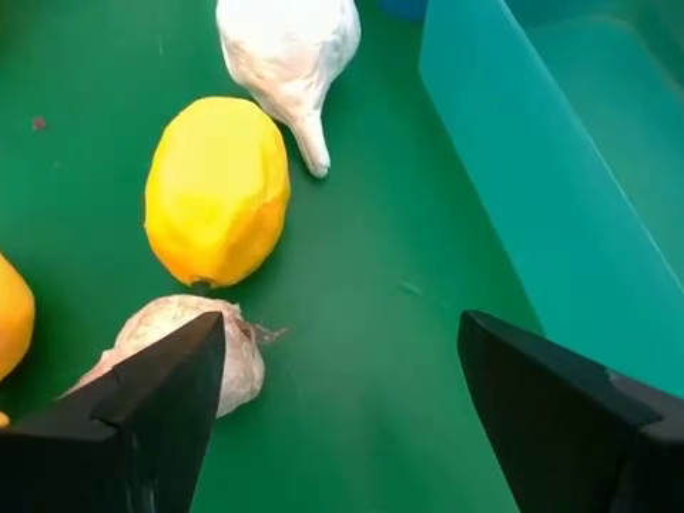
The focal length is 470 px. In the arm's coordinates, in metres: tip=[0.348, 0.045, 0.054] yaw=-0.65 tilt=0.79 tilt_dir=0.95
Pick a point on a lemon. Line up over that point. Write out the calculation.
Lemon: pixel (218, 178)
Spot straight below the gripper: (328, 384)
Gap right in the picture ≈ -0.036 m
Gap up in the picture ≈ 0.058 m
Picture right, in the arm's axes = (cos(yaw), sin(yaw)) = (cos(-0.65), sin(-0.65)) = (0.796, -0.605)
Picture up, in the arm's axes = (-sin(yaw), cos(yaw)) = (0.605, 0.796)
Move = gap right · picture right + gap up · picture up = -0.036 · (0.796, -0.605) + 0.058 · (0.605, 0.796) = (0.006, 0.068) m
Goal = tip + move = (0.348, 0.045) + (0.006, 0.068) = (0.354, 0.113) m
Distance to move = √(0.006² + 0.068²) = 0.068 m
Lined up before the move (within 0.02 m)? 0.068 ≥ 0.02, so no
